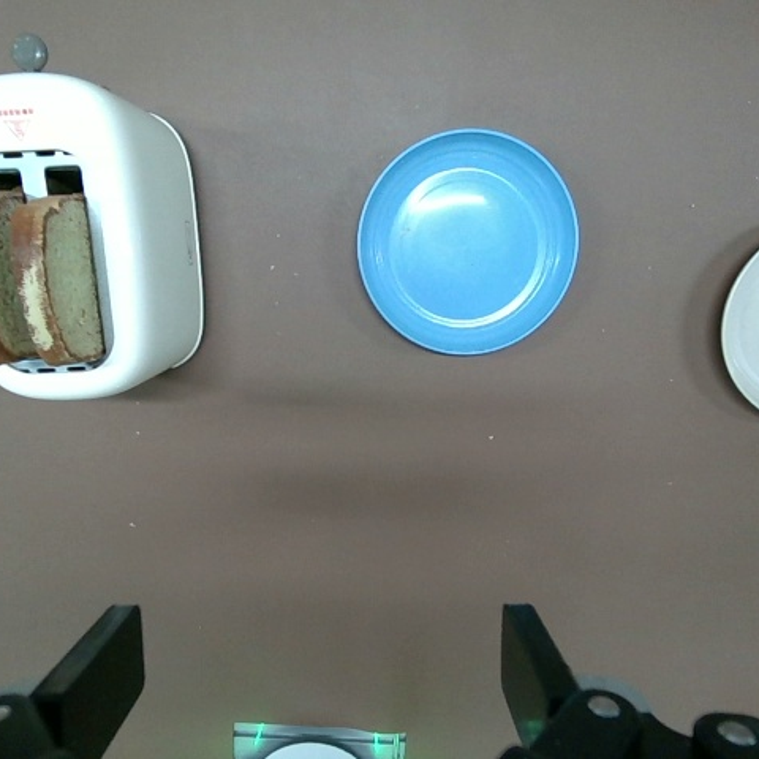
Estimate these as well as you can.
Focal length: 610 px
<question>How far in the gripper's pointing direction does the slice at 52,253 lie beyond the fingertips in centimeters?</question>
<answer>20.9 cm.</answer>
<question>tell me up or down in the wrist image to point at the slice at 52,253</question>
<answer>Up.</answer>
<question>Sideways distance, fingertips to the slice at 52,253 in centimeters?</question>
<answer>Left by 17.4 cm.</answer>
